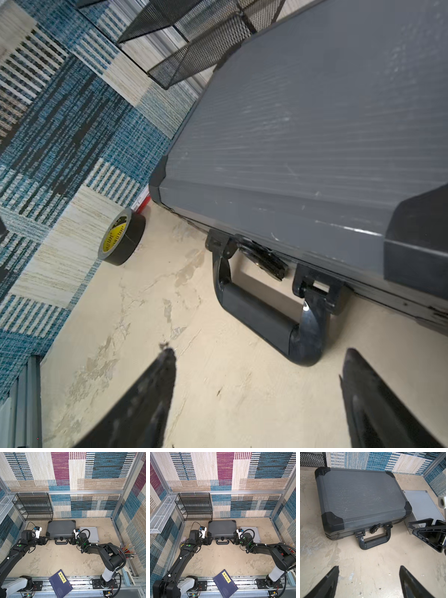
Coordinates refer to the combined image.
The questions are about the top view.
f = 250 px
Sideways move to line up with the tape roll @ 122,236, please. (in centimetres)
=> left 25.5 cm
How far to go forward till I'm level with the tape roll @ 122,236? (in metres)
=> 0.339 m
